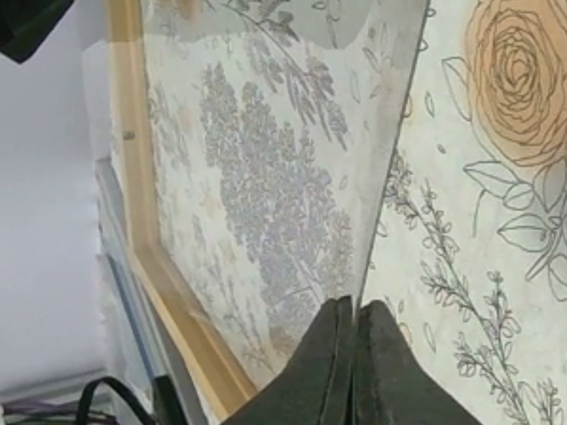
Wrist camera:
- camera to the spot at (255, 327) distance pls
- I'd estimate 0.355 meters.
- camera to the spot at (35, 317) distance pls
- I'd estimate 0.784 meters.
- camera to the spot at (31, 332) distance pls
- I'd estimate 0.795 meters.
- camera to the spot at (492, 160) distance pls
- I'd estimate 0.173 meters.
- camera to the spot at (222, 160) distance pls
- I'd estimate 0.356 meters.
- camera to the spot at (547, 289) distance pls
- I'd estimate 0.163 meters.
